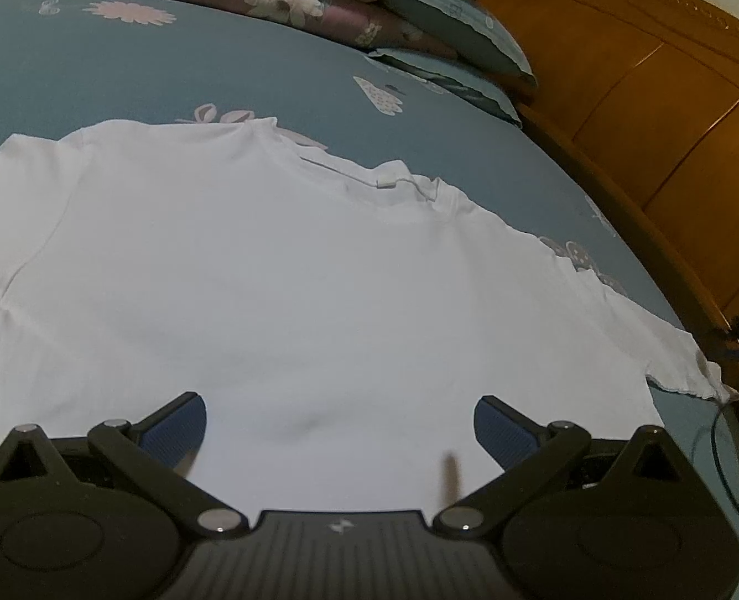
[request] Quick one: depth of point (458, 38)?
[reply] The depth is 79.5 centimetres.
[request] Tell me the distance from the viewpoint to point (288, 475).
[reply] It's about 13.6 centimetres away.
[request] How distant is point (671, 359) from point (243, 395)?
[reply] Close to 48.3 centimetres.
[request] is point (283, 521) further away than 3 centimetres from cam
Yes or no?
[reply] Yes.
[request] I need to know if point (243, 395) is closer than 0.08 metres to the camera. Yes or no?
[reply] No.
